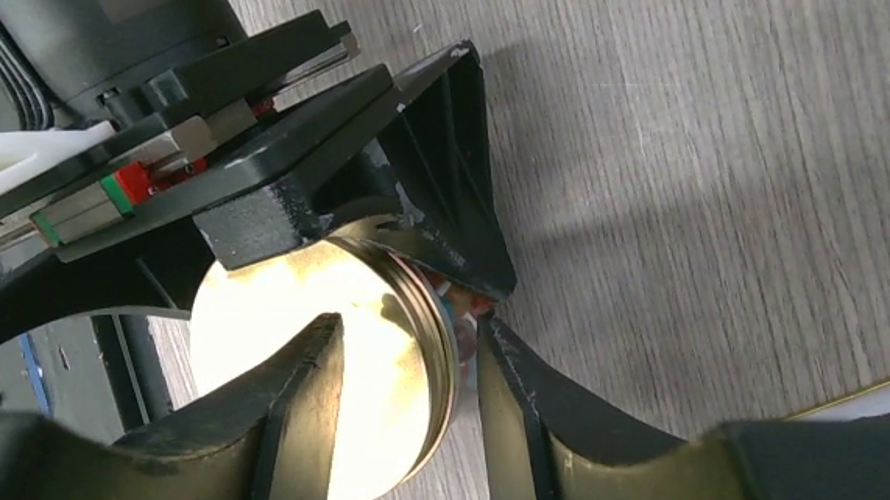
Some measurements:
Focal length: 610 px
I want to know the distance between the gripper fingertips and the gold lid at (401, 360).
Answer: About 0.010 meters from the gold lid at (401, 360).
